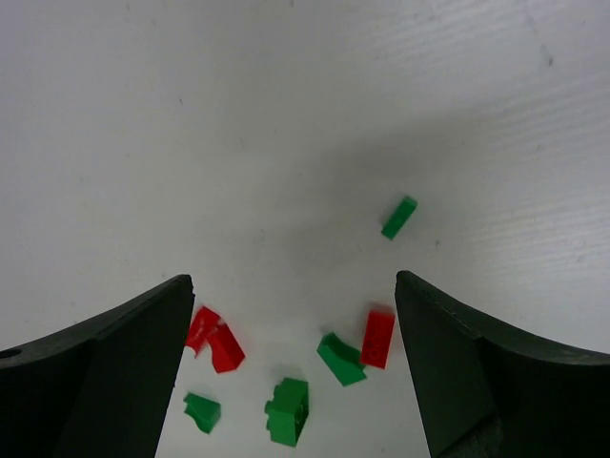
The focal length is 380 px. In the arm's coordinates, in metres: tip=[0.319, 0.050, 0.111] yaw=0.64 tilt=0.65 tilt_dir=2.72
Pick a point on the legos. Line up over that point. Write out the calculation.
Legos: pixel (287, 410)
Where the gripper would land: (346, 224)
Error right in the image ≈ -0.033 m
Error up in the image ≈ -0.130 m
Image right, in the arm's axes = (cos(yaw), sin(yaw)) = (cos(0.64), sin(0.64)) = (0.802, 0.597)
Image up, in the arm's axes = (-sin(yaw), cos(yaw)) = (-0.597, 0.802)
Move = error right * image right + error up * image up = -0.033 * (0.802, 0.597) + (-0.130) * (-0.597, 0.802) = (0.051, -0.124) m
Target = tip + move = (0.319, 0.050) + (0.051, -0.124) = (0.370, -0.074) m
Length of the move = sqrt(0.051^2 + (-0.124)^2) = 0.134 m
Lined up to begin with (within 0.02 m)? 0.134 >= 0.02, so no
